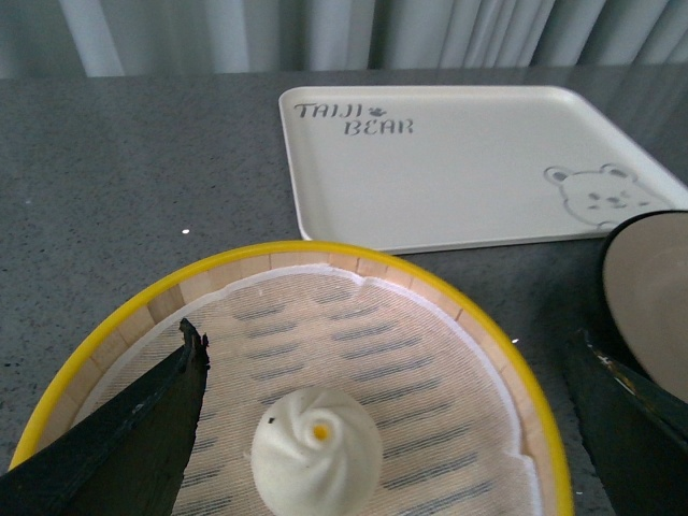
Input: How far left/right, up/down and in/out from the fingertips is the cream-white bun at (x=316, y=452)?
A. left: 2 centimetres / up: 8 centimetres / forward: 3 centimetres
B. left: 2 centimetres / down: 8 centimetres / forward: 3 centimetres
Output: B
Input: What's the spacing between the jaw tips and the cream-white tray at (x=402, y=169)?
A. 52 centimetres
B. 34 centimetres
C. 80 centimetres
D. 122 centimetres
Output: B
Input: How far ahead, along the approach direction, is the yellow-rimmed wooden steamer basket at (x=295, y=316) from the gripper fingers?
A. 6 centimetres
B. 26 centimetres
C. 12 centimetres
D. 55 centimetres
Output: C
Input: What's the left-right separation from the fingertips to the yellow-rimmed wooden steamer basket at (x=295, y=316)?
A. left: 4 centimetres
B. right: 4 centimetres
Output: A
